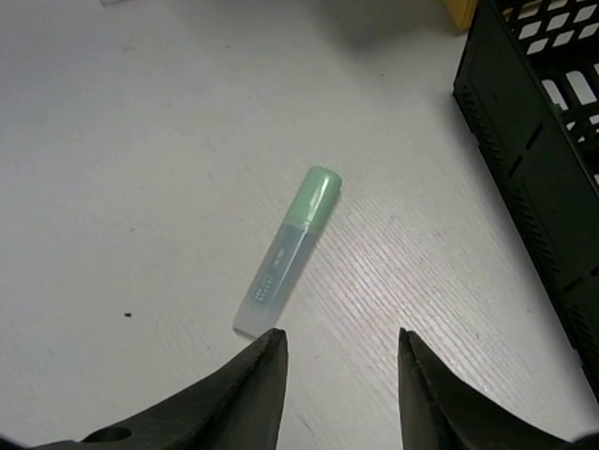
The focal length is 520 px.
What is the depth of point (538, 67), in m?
0.379
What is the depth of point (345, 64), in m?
0.384
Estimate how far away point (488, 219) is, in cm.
35.4
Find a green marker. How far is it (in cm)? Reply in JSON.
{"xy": [312, 207], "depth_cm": 33.6}
